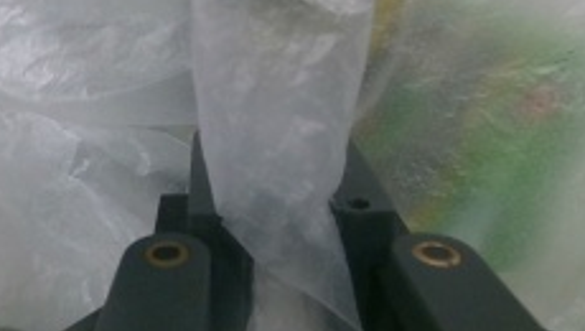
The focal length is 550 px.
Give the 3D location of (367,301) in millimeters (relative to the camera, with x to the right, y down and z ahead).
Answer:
(10, 20, 83)

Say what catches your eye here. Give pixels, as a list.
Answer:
- bag (278, 82)

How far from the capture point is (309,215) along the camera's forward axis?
89mm

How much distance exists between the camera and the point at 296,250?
0.087 m

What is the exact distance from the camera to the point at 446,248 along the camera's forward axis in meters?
0.078

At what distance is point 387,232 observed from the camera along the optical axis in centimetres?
8.5

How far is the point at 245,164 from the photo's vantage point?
0.293 feet

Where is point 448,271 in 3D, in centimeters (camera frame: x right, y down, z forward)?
(1.9, 1.3, 7.3)

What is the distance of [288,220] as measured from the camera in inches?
3.49

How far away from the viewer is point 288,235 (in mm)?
88

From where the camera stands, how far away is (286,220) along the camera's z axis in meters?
0.089
